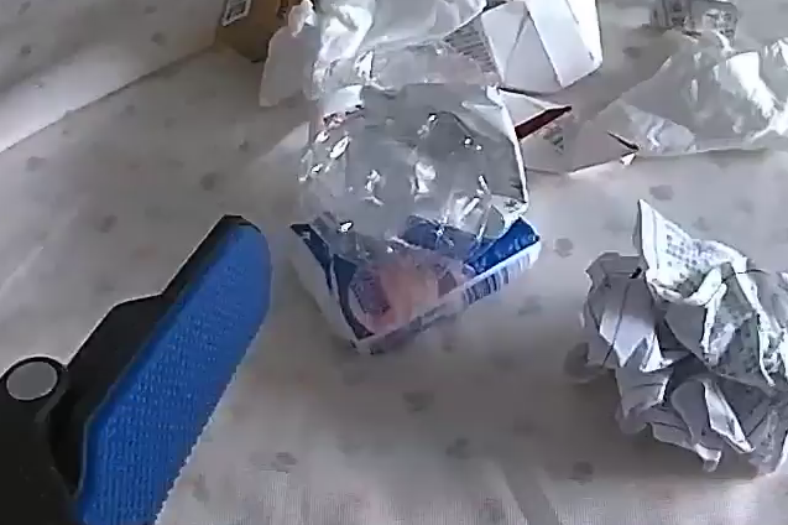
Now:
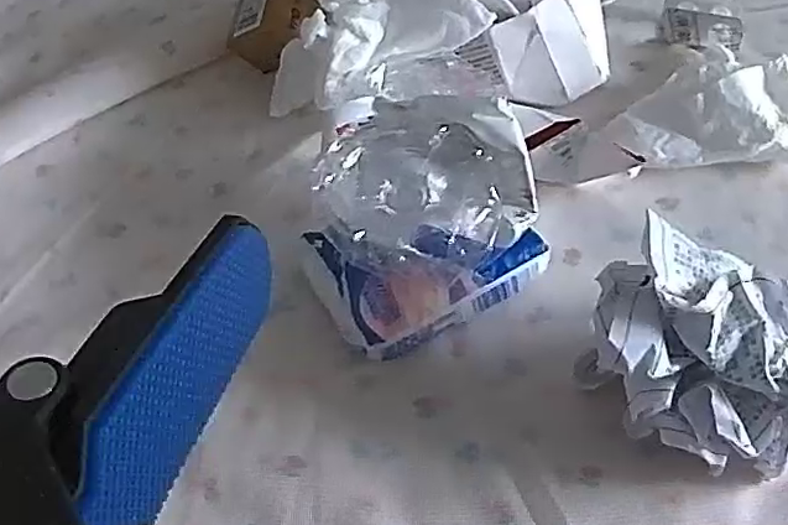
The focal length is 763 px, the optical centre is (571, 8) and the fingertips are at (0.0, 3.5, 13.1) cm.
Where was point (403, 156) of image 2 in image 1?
[392, 146]
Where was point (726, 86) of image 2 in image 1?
[721, 72]
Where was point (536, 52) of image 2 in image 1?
[527, 39]
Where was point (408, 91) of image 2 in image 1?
[397, 79]
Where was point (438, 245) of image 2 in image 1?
[426, 236]
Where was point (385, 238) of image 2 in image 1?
[372, 229]
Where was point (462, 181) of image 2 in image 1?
[450, 171]
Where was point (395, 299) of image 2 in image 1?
[384, 292]
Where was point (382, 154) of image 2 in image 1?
[370, 144]
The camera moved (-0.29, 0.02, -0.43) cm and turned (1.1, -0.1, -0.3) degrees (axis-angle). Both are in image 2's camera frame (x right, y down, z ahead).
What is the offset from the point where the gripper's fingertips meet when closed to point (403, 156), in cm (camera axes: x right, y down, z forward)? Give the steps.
In image 1: (392, 146)
Lens distortion: too large to triangulate
Depth ≈ 24.9 cm
Right of the camera ≈ -5.6 cm
Down from the camera ≈ 5.0 cm
From the fingertips = (right, down, depth) − fingertips = (-5.6, 5.0, 24.9) − (0.0, 3.5, 13.1) = (-5.6, 1.5, 11.8) cm
Between the fingers? no
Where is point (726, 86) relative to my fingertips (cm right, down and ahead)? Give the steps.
In image 1: (721, 72)
Lens distortion: small
Corrected for the turn = (721, 72) rotated by (-1.1, 0.1, 0.3) degrees = (722, 88)
Shift in x = 722 − 726 = -4 px, too small to triangulate
Depth ≈ 31.4 cm
Right of the camera ≈ 6.5 cm
Down from the camera ≈ 3.3 cm
From the fingertips = (right, down, depth) − fingertips = (6.5, 3.3, 31.4) − (0.0, 3.5, 13.1) = (6.5, -0.2, 18.3) cm
Between the fingers? no
